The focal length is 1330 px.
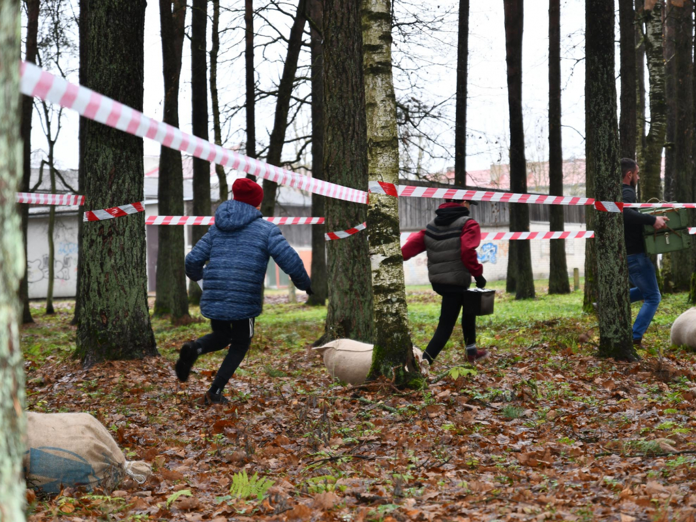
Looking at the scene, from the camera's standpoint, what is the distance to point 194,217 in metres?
21.1

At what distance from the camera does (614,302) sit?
13371mm

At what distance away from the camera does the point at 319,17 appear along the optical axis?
33.9 meters

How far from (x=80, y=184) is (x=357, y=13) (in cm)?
1726

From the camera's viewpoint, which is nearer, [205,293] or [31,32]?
[205,293]

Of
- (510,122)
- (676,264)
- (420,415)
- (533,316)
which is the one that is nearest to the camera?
(420,415)

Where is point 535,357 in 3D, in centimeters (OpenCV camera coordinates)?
(215, 111, 1534)

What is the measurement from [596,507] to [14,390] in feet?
10.6

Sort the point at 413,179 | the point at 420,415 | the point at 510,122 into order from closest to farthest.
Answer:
the point at 420,415 → the point at 510,122 → the point at 413,179

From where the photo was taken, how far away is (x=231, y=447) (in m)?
8.99

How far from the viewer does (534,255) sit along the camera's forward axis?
78.4m

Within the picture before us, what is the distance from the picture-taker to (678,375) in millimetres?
12227

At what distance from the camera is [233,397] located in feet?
40.9

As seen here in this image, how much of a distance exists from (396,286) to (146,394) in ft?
8.96

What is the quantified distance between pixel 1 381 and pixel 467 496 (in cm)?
359

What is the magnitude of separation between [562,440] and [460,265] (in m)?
5.11

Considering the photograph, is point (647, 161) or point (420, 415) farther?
point (647, 161)

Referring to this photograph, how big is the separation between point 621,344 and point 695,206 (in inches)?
311

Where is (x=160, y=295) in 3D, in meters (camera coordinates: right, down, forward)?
(-4.23, 0.79, 30.17)

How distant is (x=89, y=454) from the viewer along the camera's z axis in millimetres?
7359

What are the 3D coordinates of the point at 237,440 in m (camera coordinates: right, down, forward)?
(-0.73, 1.18, 8.78)

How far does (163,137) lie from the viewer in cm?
779

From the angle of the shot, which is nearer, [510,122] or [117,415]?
[117,415]
